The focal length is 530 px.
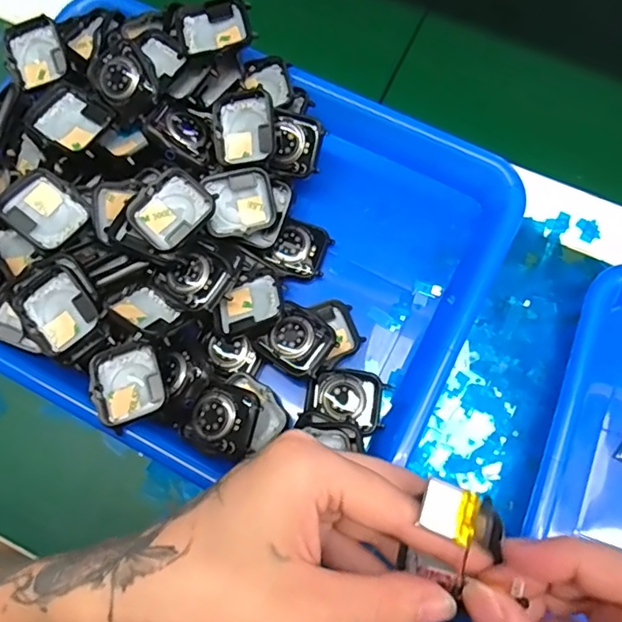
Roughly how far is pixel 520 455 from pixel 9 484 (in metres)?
0.301

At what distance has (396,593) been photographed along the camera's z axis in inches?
7.46

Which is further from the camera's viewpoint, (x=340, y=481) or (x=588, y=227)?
(x=588, y=227)

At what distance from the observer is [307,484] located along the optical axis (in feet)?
0.622

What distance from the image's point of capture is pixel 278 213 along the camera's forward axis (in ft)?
1.059

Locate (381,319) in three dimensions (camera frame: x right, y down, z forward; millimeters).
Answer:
(43, 5, 326)

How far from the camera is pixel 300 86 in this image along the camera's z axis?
334mm

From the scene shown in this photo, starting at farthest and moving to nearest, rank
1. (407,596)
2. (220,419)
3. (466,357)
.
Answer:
(466,357)
(220,419)
(407,596)

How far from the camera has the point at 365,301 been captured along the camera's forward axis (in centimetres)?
33.0

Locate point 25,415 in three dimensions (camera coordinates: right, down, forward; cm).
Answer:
(-17.3, 6.4, 32.5)

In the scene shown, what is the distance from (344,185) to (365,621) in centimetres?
24.8

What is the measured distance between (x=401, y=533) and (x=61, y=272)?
219 mm

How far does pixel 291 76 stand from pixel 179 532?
27.3cm

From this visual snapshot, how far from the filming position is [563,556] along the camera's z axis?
0.177m

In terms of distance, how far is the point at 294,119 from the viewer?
31.8 centimetres

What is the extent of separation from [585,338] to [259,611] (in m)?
0.225

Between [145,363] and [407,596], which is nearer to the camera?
[407,596]

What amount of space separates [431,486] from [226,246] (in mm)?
191

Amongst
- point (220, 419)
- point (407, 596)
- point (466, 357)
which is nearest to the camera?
point (407, 596)

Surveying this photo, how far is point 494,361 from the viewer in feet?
1.047

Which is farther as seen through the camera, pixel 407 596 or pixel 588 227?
pixel 588 227

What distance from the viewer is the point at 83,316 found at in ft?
0.961

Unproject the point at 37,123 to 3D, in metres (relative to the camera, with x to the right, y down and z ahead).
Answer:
(-0.157, -0.107, 0.306)
